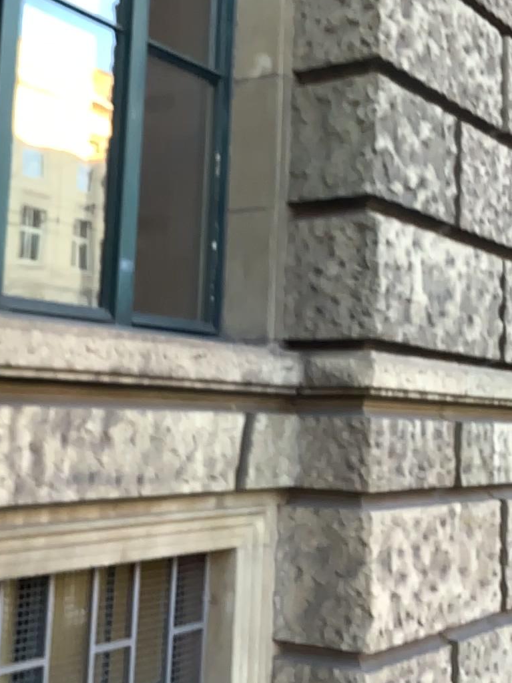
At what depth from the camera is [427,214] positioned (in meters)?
4.00

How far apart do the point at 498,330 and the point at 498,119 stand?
92 cm

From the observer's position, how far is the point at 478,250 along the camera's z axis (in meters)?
4.33

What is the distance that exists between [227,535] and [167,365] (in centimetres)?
66

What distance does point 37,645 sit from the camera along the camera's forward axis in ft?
10.3

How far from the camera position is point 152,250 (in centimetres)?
382

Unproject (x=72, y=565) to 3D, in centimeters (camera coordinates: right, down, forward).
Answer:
(-49, 59, 297)

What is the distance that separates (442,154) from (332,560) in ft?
5.25

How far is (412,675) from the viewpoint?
3851 mm

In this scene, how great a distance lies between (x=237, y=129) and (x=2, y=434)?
5.45ft

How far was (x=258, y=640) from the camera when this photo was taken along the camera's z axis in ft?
12.3

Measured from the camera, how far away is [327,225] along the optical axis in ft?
12.2

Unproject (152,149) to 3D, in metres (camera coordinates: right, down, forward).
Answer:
(-0.37, -0.68, 3.82)

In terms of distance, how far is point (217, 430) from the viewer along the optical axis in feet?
11.2

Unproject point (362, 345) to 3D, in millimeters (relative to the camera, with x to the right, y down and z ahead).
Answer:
(373, 13, 3749)

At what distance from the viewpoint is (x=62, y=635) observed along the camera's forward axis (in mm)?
3255
